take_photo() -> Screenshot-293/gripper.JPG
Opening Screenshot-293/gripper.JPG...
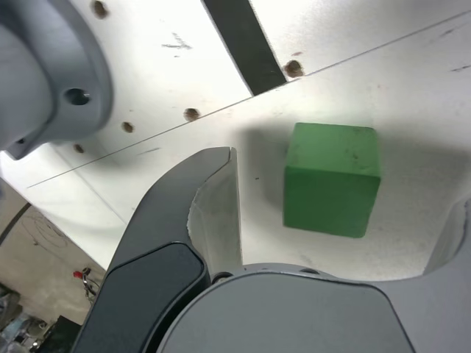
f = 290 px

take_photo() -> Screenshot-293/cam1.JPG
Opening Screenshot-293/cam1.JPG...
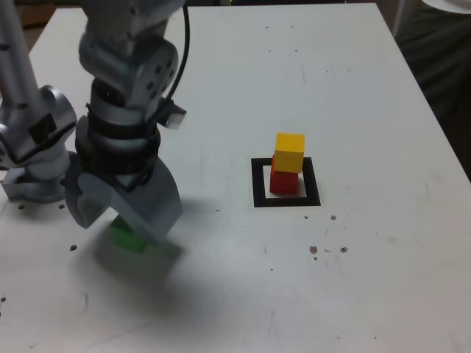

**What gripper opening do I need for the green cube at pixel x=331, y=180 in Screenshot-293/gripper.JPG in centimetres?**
3.9 cm.

